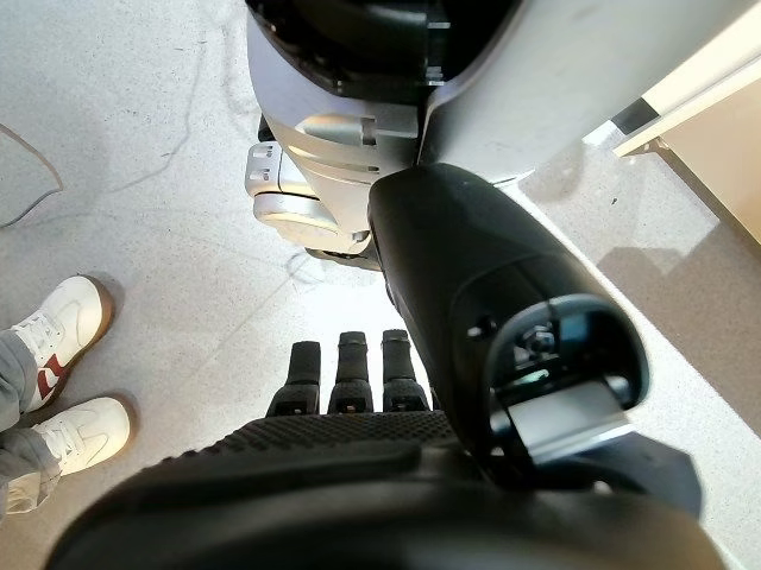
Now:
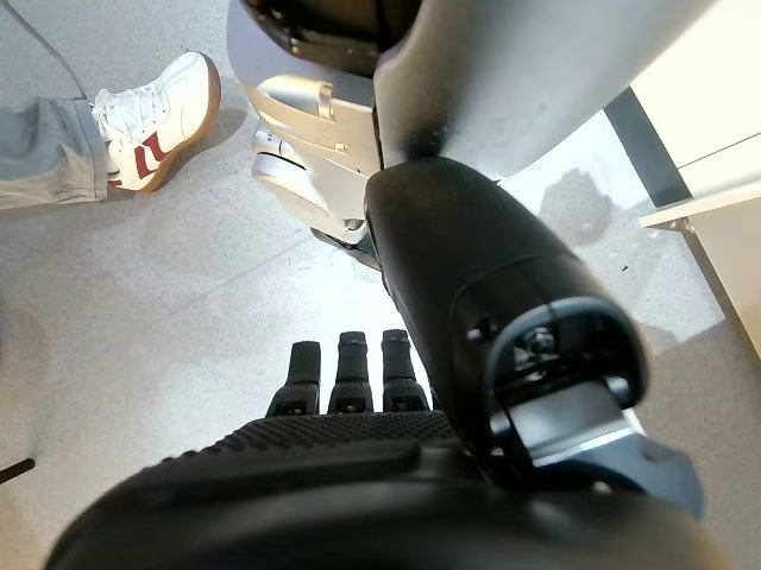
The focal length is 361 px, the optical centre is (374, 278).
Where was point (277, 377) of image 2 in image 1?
hidden
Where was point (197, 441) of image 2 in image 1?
hidden
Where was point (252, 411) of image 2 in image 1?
hidden
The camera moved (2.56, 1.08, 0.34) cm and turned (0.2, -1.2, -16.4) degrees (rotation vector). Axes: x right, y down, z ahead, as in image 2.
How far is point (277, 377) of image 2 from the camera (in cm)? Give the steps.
In image 1: hidden, so can't triangulate
Depth ≈ 71.5 cm
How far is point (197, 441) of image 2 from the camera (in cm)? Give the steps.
In image 1: hidden, so can't triangulate
Depth ≈ 71.3 cm
